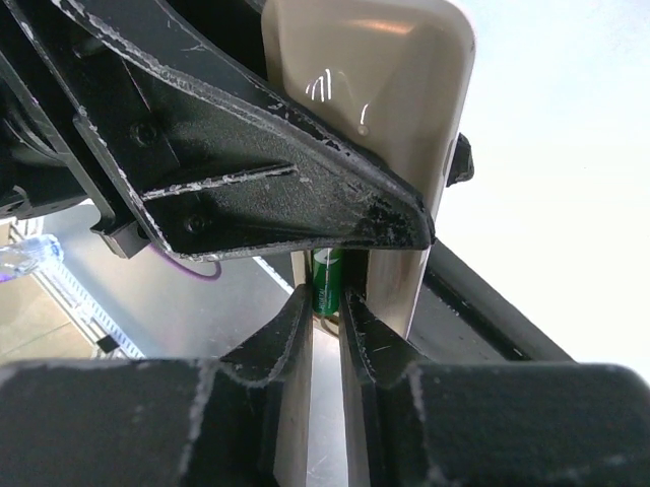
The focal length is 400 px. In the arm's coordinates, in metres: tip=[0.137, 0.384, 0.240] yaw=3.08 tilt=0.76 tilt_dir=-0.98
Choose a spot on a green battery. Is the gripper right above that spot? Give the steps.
Green battery: pixel (326, 259)
Where the gripper would land: (462, 195)
Gap right in the picture ≈ 0.009 m (measured in the arm's xy plane; from this camera angle, the point appears left of the landing spot)
Gap up in the picture ≈ 0.018 m (measured in the arm's xy plane; from this camera angle, the point appears below the landing spot)
Picture right, in the arm's axes = (cos(yaw), sin(yaw)) = (cos(3.08), sin(3.08)) = (-0.998, 0.062)
Picture up, in the arm's axes = (-sin(yaw), cos(yaw)) = (-0.062, -0.998)
Move = gap right × picture right + gap up × picture up = 0.009 × (-0.998, 0.062) + 0.018 × (-0.062, -0.998) = (-0.010, -0.017) m
Target = tip + move = (0.137, 0.384) + (-0.010, -0.017) = (0.127, 0.367) m
Distance to move = √((-0.010)² + (-0.017)²) = 0.01972 m
Lined up (within 0.02 m)? 0.01972 < 0.02, so yes
